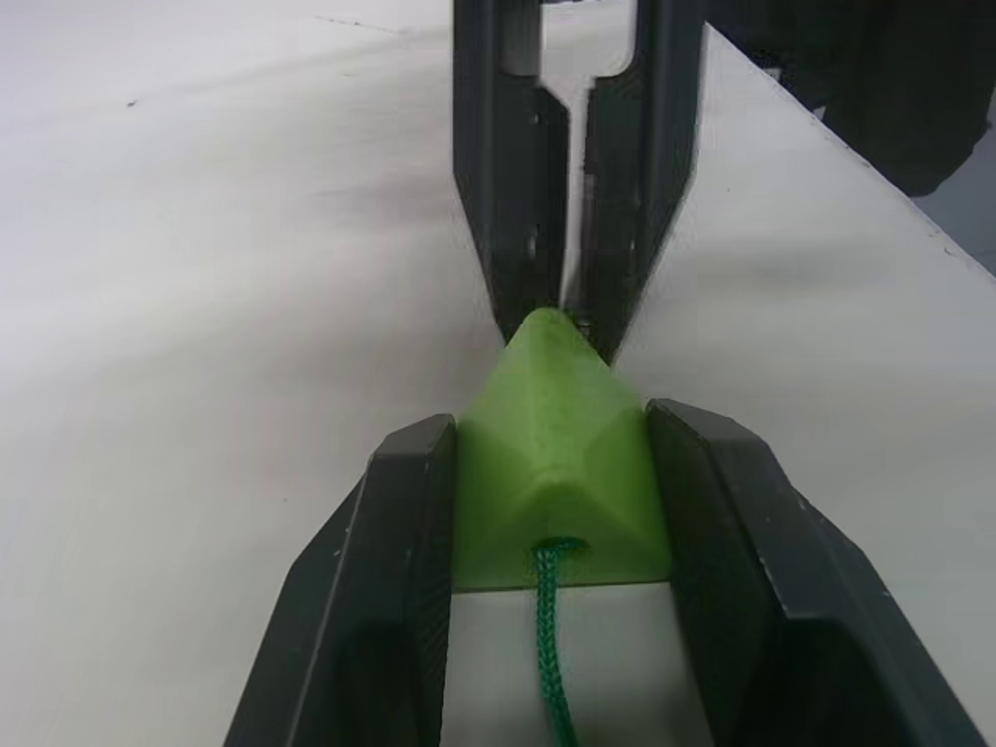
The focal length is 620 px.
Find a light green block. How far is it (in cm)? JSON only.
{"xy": [554, 462], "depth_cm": 7.6}
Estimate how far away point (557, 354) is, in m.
0.090
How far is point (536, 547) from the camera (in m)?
0.081
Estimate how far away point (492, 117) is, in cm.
8.9
